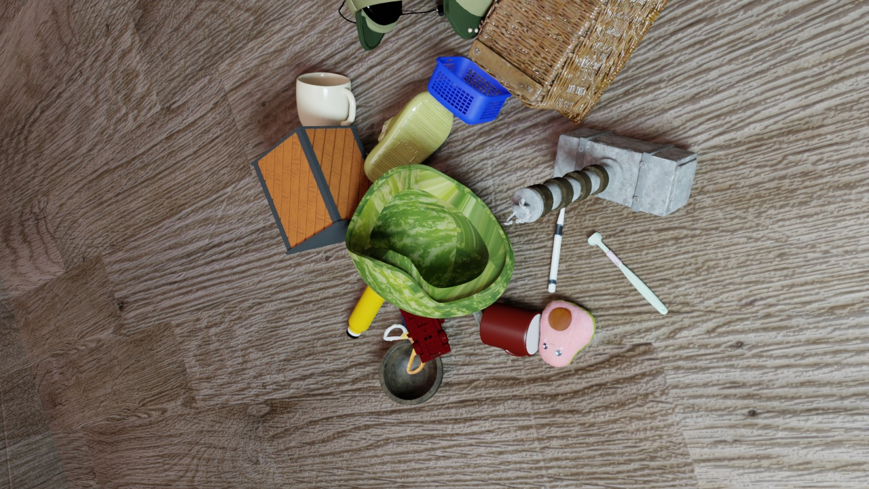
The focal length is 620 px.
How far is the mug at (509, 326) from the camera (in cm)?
102.7
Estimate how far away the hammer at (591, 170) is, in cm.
77.5
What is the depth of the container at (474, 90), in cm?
97.3
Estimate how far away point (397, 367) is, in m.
1.13
